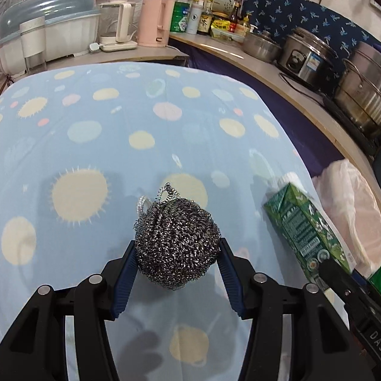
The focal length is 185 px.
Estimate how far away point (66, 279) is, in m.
0.125
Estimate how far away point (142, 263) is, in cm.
9.9
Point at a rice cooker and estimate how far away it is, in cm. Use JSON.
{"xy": [306, 64], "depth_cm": 47.1}
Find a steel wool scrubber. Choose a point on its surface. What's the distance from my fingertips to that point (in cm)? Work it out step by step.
Where the fingertips would meet: at (176, 243), depth: about 13.1 cm
Steel wool scrubber: at (176, 240), depth: about 9.6 cm
Ahead = object depth - fingertip depth = 9.6 - 13.1 = -3.5 cm
Right of the fingertips: about 0.0 cm
Down from the fingertips: about -1.1 cm
Straight-line distance = sqrt(ahead^2 + right^2 + down^2) = sqrt((-3.5)^2 + 0.0^2 + (-1.1)^2) = 3.7 cm
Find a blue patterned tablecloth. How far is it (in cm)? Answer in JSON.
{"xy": [85, 144], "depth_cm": 20.3}
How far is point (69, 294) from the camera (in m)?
0.068
